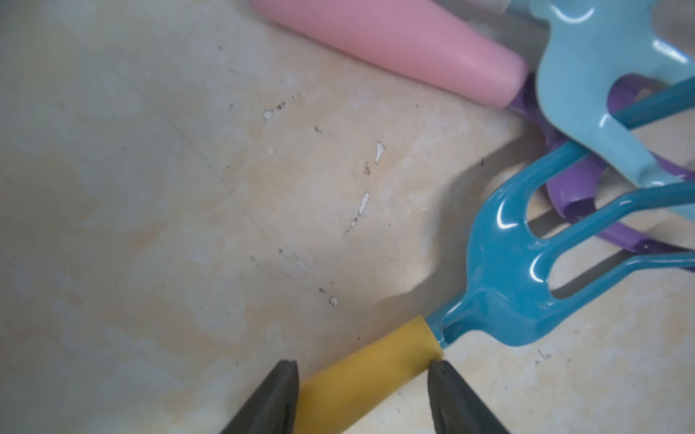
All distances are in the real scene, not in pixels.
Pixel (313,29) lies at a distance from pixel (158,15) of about 6.1 cm.
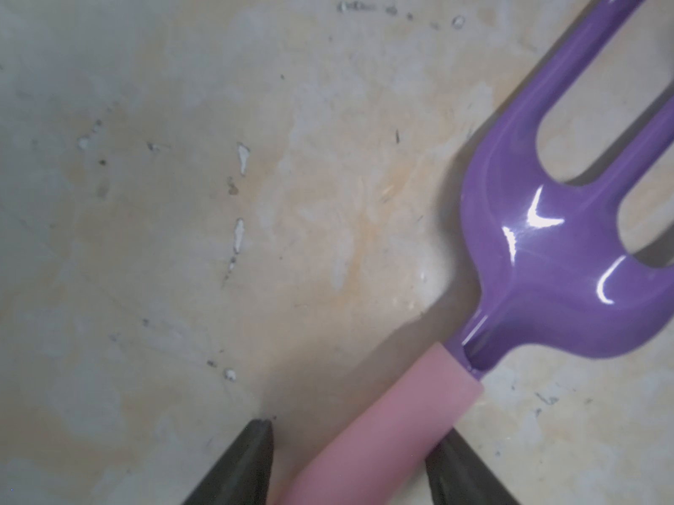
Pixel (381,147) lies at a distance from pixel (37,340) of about 12.1 cm.
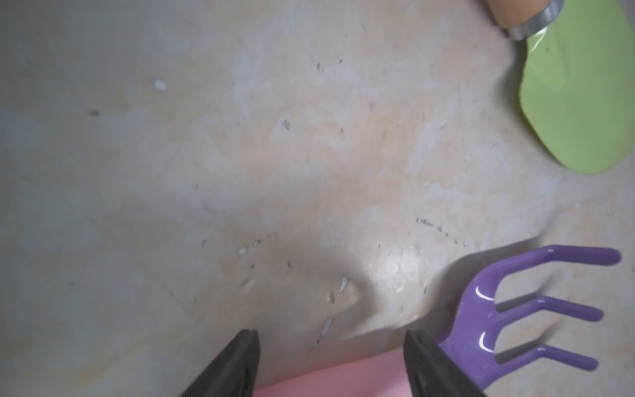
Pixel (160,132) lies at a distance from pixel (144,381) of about 9.0 cm.
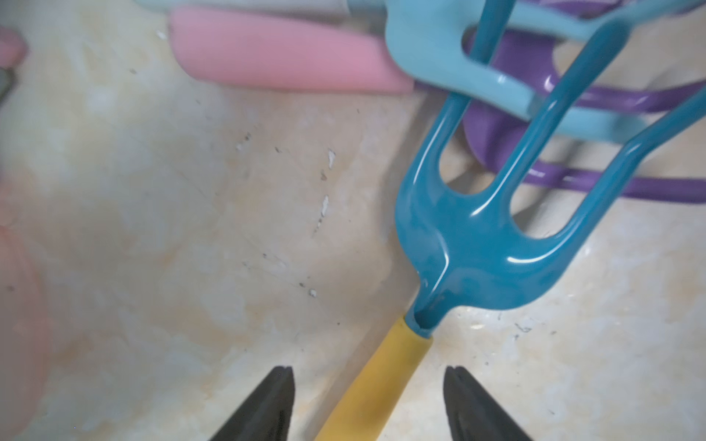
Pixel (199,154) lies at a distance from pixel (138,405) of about 14.2 cm.
